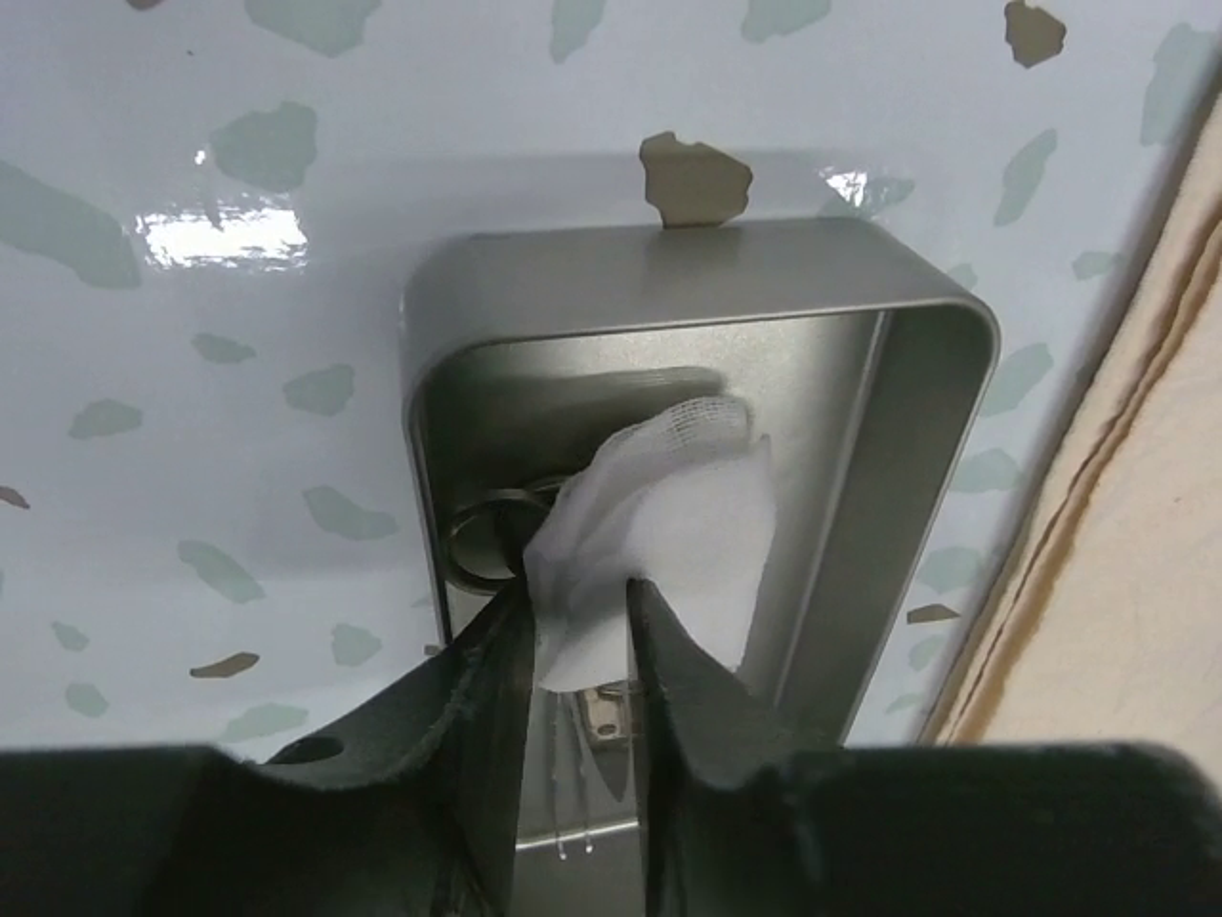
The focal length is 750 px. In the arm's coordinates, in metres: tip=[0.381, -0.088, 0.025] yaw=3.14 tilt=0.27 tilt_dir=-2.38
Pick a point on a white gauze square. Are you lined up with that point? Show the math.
White gauze square: at (659, 507)
Where the gripper would land: (582, 587)
Error right in the image ≈ 0.013 m
Error up in the image ≈ 0.025 m
Image right, in the arm's axes = (cos(yaw), sin(yaw)) = (cos(3.14), sin(3.14)) = (-1.000, 0.002)
Image up, in the arm's axes = (-sin(yaw), cos(yaw)) = (-0.002, -1.000)
Move = error right * image right + error up * image up = 0.013 * (-1.000, 0.002) + 0.025 * (-0.002, -1.000) = (-0.013, -0.025) m
Goal = tip + move = (0.381, -0.088) + (-0.013, -0.025) = (0.368, -0.113) m
Distance to move = sqrt((-0.013)^2 + (-0.025)^2) = 0.028 m
Lined up (within 0.02 m)? 0.028 >= 0.02, so no
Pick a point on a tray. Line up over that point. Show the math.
Tray: at (927, 402)
Where the gripper would land: (582, 587)
Error right in the image ≈ 0.059 m
Error up in the image ≈ 0.042 m
Image right, in the arm's axes = (cos(yaw), sin(yaw)) = (cos(3.14), sin(3.14)) = (-1.000, 0.002)
Image up, in the arm's axes = (-sin(yaw), cos(yaw)) = (-0.002, -1.000)
Move = error right * image right + error up * image up = 0.059 * (-1.000, 0.002) + 0.042 * (-0.002, -1.000) = (-0.059, -0.042) m
Goal = tip + move = (0.381, -0.088) + (-0.059, -0.042) = (0.322, -0.130) m
Distance to move = sqrt((-0.059)^2 + (-0.042)^2) = 0.072 m
Lined up before moving (within 0.02 m)? 0.072 >= 0.02, so no
